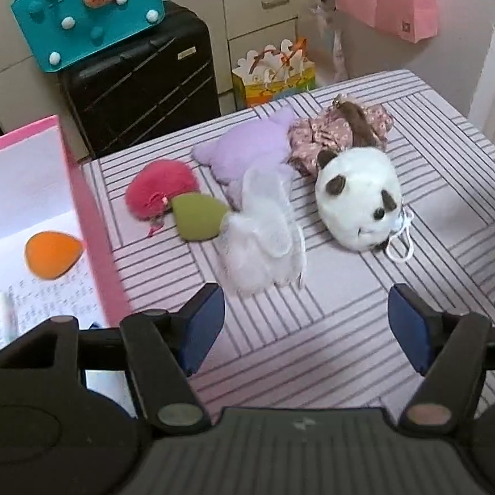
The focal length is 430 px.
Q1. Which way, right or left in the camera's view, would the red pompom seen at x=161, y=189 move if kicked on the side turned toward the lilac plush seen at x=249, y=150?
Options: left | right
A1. left

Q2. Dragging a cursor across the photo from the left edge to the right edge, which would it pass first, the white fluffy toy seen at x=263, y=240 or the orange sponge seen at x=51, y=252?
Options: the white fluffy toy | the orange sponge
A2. the orange sponge

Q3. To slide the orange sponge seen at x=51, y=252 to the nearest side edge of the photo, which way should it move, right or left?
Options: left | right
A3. left

